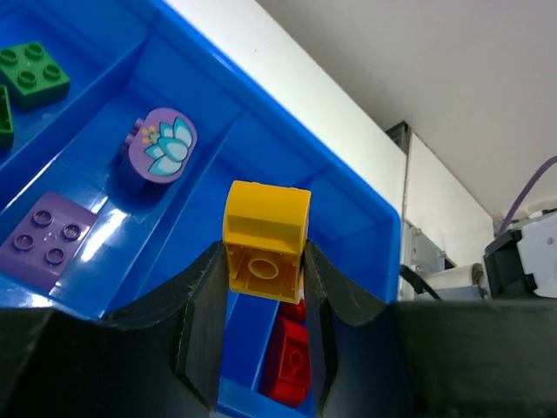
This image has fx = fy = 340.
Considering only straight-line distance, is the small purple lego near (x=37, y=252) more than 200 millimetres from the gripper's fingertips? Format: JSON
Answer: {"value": false}
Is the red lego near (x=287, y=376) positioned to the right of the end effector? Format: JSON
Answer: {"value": true}
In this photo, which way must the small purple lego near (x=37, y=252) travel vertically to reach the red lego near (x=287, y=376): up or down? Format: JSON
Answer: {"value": "down"}
